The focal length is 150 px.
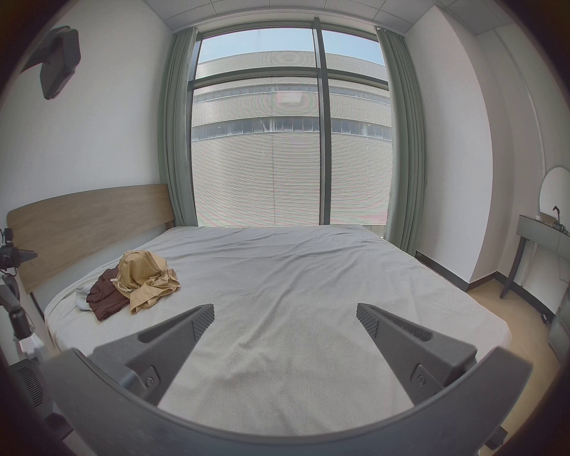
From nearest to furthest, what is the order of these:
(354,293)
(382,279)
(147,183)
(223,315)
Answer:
1. (223,315)
2. (354,293)
3. (382,279)
4. (147,183)

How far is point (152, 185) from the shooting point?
114.2 cm

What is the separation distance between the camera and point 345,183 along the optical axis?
4.708 ft

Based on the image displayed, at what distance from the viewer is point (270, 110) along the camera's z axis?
1.34 m

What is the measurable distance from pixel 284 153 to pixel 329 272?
125.7 cm

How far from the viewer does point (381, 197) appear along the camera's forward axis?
4.776 feet

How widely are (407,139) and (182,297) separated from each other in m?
2.12

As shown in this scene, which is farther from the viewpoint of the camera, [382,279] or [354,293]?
[382,279]

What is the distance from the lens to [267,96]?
130.1 centimetres

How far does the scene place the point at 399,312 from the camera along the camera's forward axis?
0.38 metres

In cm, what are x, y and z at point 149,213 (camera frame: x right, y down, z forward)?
(-121.6, -13.9, 111.2)

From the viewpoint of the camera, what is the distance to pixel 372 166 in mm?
1383

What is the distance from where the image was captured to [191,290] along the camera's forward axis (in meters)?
0.54

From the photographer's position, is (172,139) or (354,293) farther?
(172,139)

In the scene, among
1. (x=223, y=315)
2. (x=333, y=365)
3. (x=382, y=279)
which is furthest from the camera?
(x=382, y=279)

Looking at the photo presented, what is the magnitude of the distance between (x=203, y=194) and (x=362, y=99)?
1.99m

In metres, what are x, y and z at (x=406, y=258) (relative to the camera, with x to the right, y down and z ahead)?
(0.703, 0.172, 0.734)

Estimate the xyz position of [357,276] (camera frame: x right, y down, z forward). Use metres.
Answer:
(0.324, 0.211, 0.620)

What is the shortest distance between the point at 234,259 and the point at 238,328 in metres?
0.45

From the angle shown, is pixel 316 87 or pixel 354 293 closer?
pixel 354 293

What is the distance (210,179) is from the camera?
1498 millimetres

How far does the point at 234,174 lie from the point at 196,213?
23.67 inches

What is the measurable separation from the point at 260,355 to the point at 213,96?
2140 millimetres
